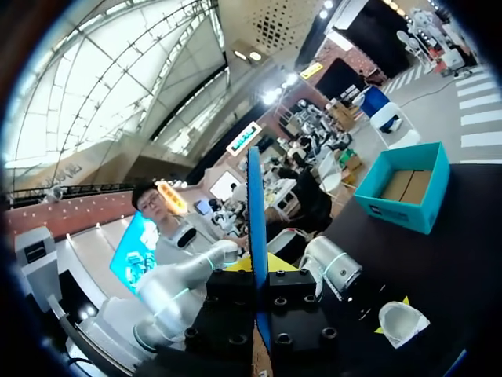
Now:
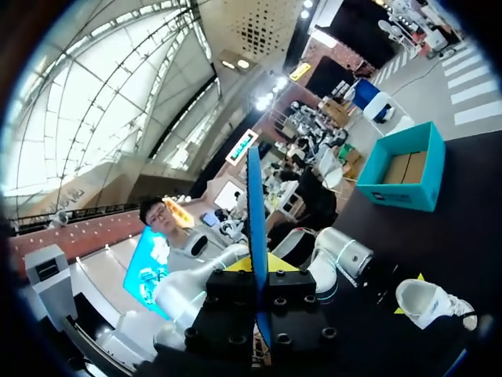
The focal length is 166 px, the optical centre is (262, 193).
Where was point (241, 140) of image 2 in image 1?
[244, 131]
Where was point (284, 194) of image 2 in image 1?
[280, 191]
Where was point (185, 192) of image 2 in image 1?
[182, 178]
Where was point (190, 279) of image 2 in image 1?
[174, 274]
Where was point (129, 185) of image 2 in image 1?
[126, 165]
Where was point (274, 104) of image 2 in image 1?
[282, 99]
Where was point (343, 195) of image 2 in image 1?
[339, 200]
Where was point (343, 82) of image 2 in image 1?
[353, 86]
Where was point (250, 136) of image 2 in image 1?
[253, 128]
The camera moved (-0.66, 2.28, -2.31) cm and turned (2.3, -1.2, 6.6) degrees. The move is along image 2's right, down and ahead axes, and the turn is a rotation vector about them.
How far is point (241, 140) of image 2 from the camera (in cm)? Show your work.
Match in image 1: (244, 131)
Lens distortion: small
With the camera's turn undone = (244, 131) rotated by (-2.3, 1.2, -6.6) degrees = (241, 141)
Disparity in y = 141 − 140 = 1 px, too small to triangulate
Depth by eye ≈ 677.1 cm
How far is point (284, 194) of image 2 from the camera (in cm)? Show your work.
Match in image 1: (280, 191)
Lens distortion: small
With the camera's turn undone = (280, 191) rotated by (-2.3, 1.2, -6.6) degrees = (284, 195)
Disparity in y = 195 − 194 = 1 px, too small to triangulate
Depth by eye ≈ 282.1 cm
